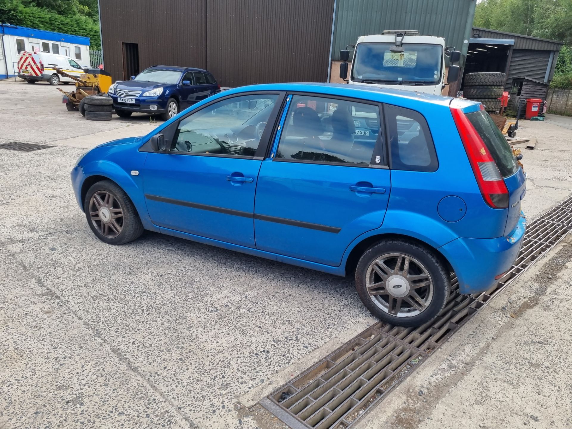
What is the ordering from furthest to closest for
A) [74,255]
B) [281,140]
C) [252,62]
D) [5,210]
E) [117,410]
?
[252,62] → [5,210] → [74,255] → [281,140] → [117,410]

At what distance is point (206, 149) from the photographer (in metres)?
3.85

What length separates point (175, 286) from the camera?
3654 mm

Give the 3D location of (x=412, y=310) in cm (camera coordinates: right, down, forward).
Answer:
(91, 69, 320)

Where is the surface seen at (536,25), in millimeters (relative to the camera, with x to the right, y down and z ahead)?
(25221, -19039, 45000)

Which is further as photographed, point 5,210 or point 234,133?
point 5,210

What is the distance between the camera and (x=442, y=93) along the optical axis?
1003 cm

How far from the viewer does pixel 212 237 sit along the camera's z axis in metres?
3.91

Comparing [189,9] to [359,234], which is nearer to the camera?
[359,234]

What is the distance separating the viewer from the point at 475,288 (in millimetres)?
3008

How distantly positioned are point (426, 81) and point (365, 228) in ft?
20.4

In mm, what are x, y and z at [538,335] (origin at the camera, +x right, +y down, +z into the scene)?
(1806, 868, 3195)

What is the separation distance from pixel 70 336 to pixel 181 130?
1.92 m

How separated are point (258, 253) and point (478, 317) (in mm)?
1791

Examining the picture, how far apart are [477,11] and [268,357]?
7989 centimetres

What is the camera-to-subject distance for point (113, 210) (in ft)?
14.2

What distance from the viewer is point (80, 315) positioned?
3166 mm

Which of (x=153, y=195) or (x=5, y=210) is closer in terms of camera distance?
(x=153, y=195)

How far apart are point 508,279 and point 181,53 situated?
1817 cm

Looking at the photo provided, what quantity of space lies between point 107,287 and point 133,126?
1020 centimetres

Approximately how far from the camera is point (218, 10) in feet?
59.4

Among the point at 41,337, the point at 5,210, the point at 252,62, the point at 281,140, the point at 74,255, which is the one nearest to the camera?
the point at 41,337

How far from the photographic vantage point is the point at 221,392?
2.49 meters
